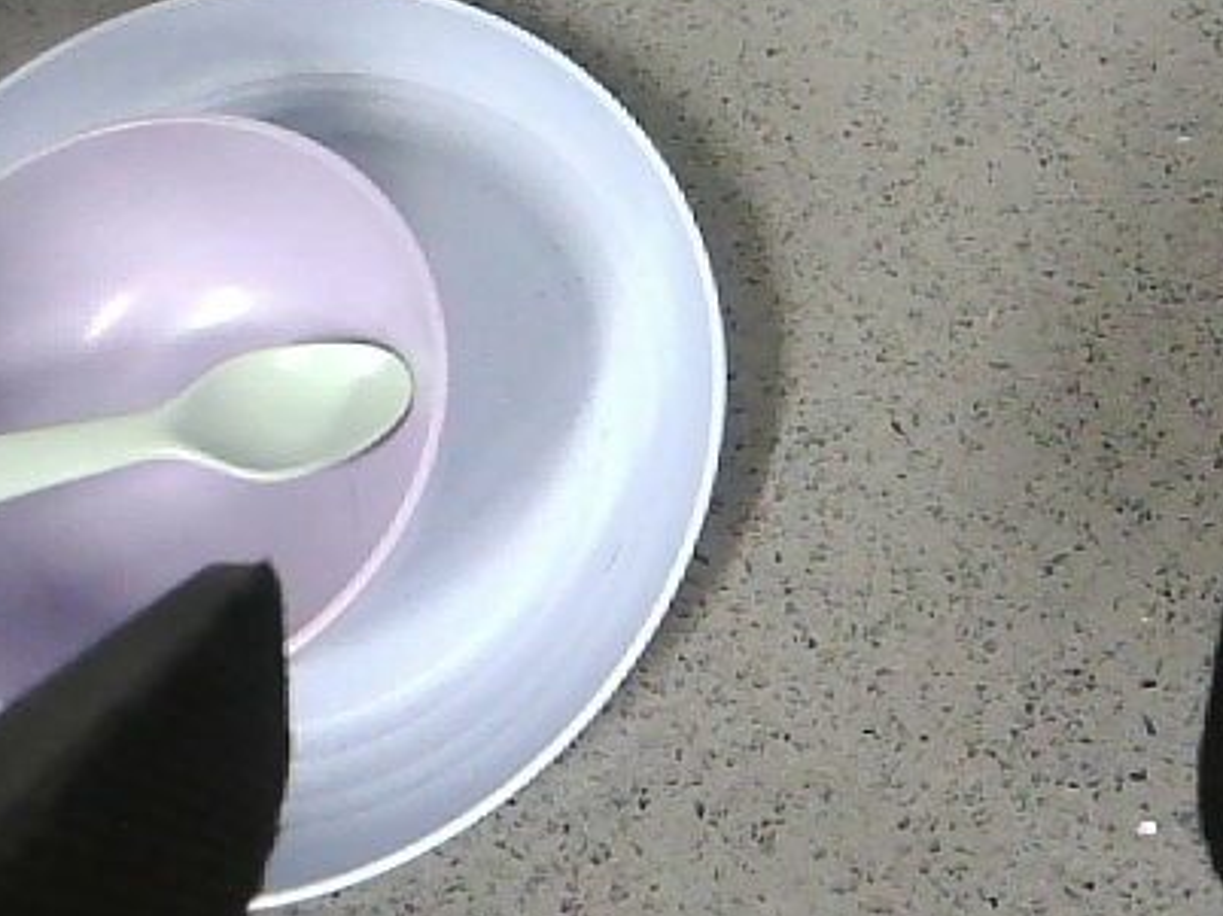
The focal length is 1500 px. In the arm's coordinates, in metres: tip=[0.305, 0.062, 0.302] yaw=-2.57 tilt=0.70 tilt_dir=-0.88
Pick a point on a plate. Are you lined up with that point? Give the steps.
Plate: pixel (564, 381)
Spot straight below the gripper: (838, 758)
Error right in the image ≈ -0.067 m
Error up in the image ≈ 0.087 m
Image right, in the arm's axes = (cos(yaw), sin(yaw)) = (cos(-2.57), sin(-2.57)) = (-0.841, -0.541)
Image up, in the arm's axes = (-sin(yaw), cos(yaw)) = (0.541, -0.841)
Move = error right × image right + error up × image up = -0.067 × (-0.841, -0.541) + 0.087 × (0.541, -0.841) = (0.103, -0.037) m
Goal = tip + move = (0.305, 0.062) + (0.103, -0.037) = (0.408, 0.025) m
Length of the move = √(0.103² + (-0.037)²) = 0.109 m
Lined up (within 0.02 m)? 0.109 ≥ 0.02, so no
